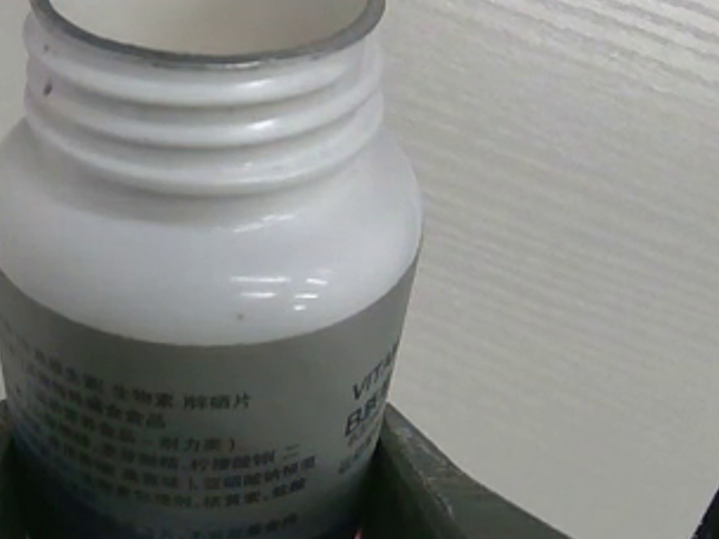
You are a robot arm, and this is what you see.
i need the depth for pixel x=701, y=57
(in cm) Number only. 26.2
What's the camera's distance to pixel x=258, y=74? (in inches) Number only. 3.2
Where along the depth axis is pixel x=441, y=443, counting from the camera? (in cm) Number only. 26.9
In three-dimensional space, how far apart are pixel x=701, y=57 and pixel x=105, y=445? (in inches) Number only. 8.4
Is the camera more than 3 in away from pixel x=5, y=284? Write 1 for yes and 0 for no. 1
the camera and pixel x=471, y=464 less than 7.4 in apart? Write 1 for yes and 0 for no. 0
